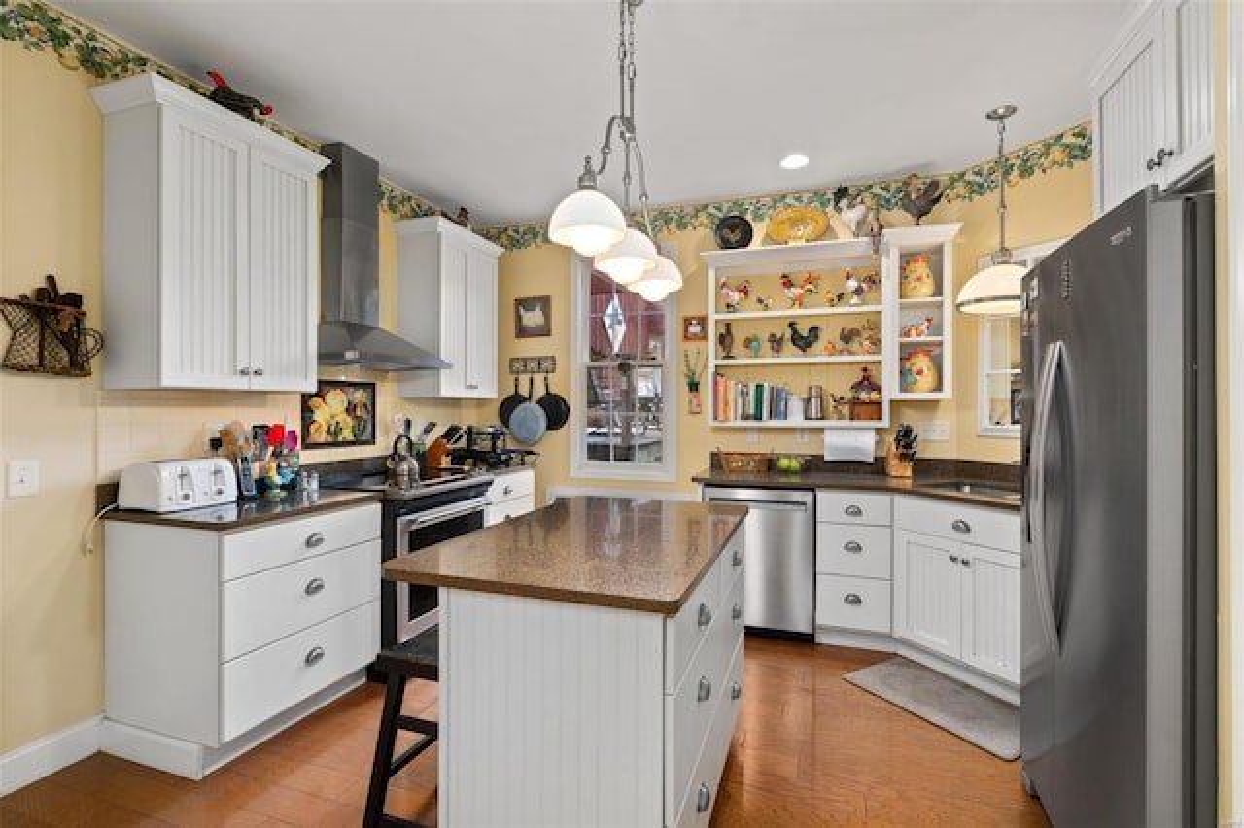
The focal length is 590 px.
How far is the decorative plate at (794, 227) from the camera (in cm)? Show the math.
Edge pixels: (766, 228), (830, 224)
True size ≈ 39.9 cm
Size in the image = √((830 - 766)² + (228 - 224)²) = 64 px
Depth = focal length · true size / size in the image = 590 · 39.9 / 64 = 367.8 cm
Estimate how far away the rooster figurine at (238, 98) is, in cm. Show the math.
Edge pixels: (206, 73), (271, 114)
True size ≈ 32.1 cm
Size in the image = √((271 - 206)² + (114 - 73)²) = 77 px
Depth = focal length · true size / size in the image = 590 · 32.1 / 77 = 246.0 cm
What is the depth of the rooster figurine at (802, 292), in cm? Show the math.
Edge pixels: (780, 286), (819, 286)
True size ≈ 25.1 cm
Size in the image = 819 - 780 = 39 px
Depth = focal length · true size / size in the image = 590 · 25.1 / 39 = 379.7 cm
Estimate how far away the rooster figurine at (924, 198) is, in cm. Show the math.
Edge pixels: (938, 178), (904, 212)
True size ≈ 28.3 cm
Size in the image = √((938 - 904)² + (212 - 178)²) = 48 px
Depth = focal length · true size / size in the image = 590 · 28.3 / 48 = 347.9 cm
